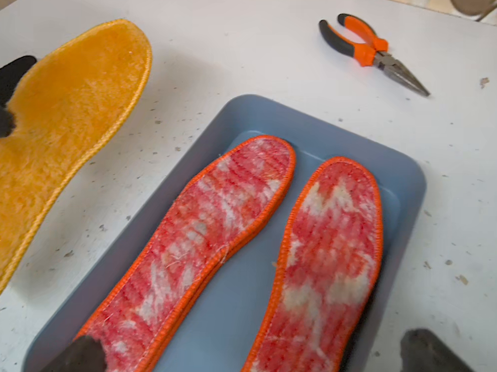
Scanning the gripper left-to-right across the camera view, does it line up with the orange-yellow insole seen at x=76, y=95 before or after crossing where it is now?
A: after
B: before
B

With sorted(objs, key=lambda o: o.x), would the orange-yellow insole appear after or before a detection at the image's centre column?
A: before
B: after
A

